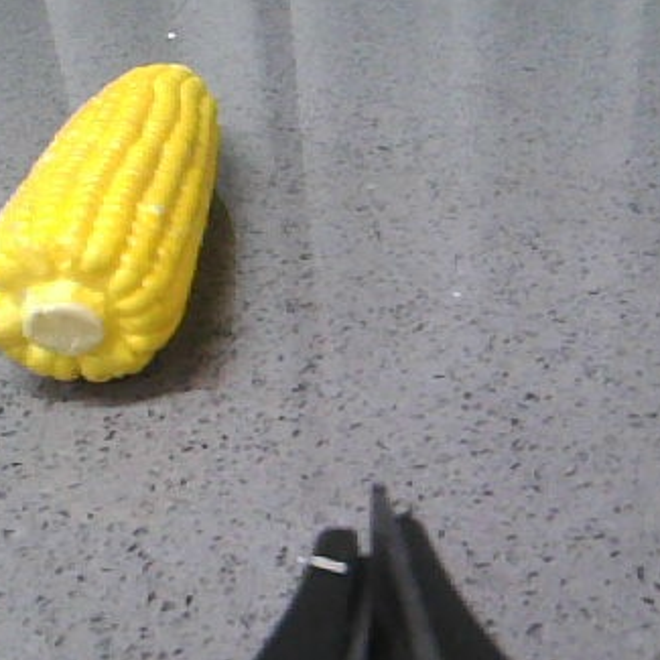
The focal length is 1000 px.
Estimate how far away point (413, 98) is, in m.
0.425
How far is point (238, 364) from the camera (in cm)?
26.1
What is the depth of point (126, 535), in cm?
20.9
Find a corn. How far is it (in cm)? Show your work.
Pixel: (102, 222)
Opposite edges: (20, 184), (197, 255)
Span in pixels = sqrt((197 - 20)^2 + (255 - 184)^2) = 191 px
Actual span: about 4.8 cm
Distance = focal length * actual span / span in pixels = 1000 * 4.8 / 191 = 25.1 cm
